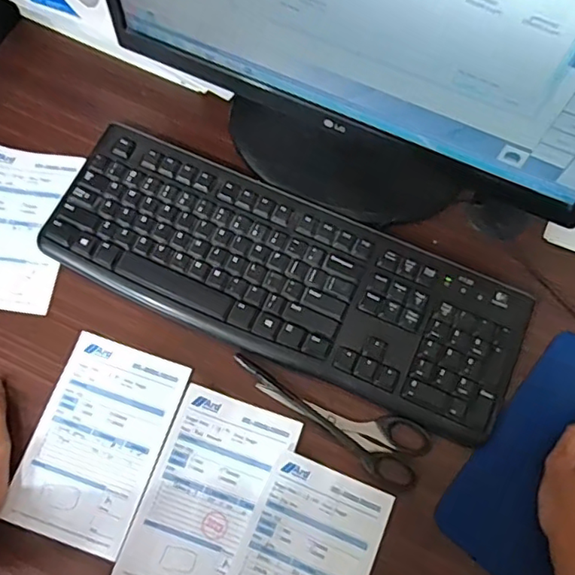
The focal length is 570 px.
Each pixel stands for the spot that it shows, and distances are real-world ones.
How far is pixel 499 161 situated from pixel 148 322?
328 millimetres

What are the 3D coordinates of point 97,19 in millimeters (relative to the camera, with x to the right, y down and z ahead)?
(-189, -267, 564)

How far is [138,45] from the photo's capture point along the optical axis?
523mm

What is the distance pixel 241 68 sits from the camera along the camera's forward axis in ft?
1.593

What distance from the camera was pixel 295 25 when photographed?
16.62 inches

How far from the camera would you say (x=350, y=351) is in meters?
0.494

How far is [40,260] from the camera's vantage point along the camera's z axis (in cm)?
53.4

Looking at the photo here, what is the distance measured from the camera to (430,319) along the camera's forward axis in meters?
0.505

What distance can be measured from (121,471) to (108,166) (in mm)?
283

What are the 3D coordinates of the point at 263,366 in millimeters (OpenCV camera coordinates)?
(-22, 70, 501)

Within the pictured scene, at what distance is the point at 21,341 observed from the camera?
1.678 feet

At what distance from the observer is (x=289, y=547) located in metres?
0.456

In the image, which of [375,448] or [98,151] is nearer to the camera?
[375,448]

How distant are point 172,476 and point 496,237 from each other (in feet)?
1.214

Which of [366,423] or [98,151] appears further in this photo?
[98,151]

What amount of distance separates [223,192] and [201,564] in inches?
12.75

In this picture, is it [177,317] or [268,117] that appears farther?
[268,117]

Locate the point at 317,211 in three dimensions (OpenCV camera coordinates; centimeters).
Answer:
(2.9, -7.2, 54.3)

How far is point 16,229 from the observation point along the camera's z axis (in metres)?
0.543

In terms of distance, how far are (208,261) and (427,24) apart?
266mm

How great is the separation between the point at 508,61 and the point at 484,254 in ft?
0.698
